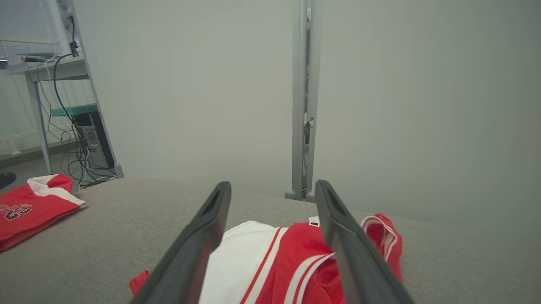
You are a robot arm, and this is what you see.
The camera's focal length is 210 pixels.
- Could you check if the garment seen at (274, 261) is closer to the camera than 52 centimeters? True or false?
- true
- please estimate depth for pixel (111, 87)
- 84.3 centimeters
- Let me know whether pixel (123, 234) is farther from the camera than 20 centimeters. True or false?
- true
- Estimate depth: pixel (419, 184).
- 57.2 centimeters
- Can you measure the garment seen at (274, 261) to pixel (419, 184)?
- 54.7 centimeters
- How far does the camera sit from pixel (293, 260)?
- 20.2 centimeters
